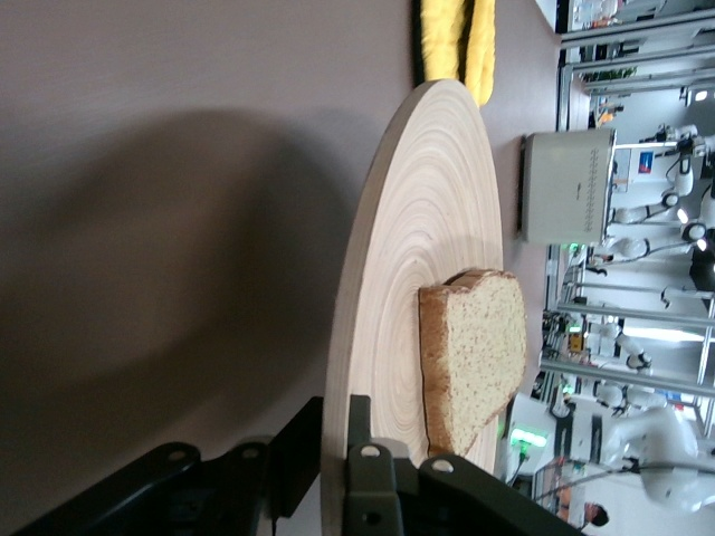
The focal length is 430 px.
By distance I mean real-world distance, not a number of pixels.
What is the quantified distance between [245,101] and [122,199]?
8.4 cm

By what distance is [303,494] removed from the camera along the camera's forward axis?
0.421ft

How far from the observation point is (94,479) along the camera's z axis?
0.160 m

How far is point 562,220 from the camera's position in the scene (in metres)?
0.934

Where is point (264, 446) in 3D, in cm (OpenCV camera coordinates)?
(-2.7, 4.8, 11.9)

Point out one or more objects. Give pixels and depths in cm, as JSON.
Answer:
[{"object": "brown bread", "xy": [474, 352], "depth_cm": 25.2}, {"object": "pale wooden plate", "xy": [435, 257], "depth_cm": 24.1}]

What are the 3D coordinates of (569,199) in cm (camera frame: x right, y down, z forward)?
(44.2, -15.6, 91.5)

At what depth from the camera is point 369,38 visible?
0.318m

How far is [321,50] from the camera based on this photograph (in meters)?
0.267

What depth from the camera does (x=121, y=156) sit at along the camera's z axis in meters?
0.160

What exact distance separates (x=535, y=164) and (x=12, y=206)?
37.43 inches

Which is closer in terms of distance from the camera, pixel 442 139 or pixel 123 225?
pixel 123 225

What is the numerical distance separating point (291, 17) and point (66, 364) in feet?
0.676

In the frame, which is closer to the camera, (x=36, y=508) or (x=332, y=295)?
(x=36, y=508)

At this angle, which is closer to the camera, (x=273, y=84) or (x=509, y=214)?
(x=273, y=84)

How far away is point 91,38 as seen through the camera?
148 millimetres

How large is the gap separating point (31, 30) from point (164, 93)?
4.7cm

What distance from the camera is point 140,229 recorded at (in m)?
0.169
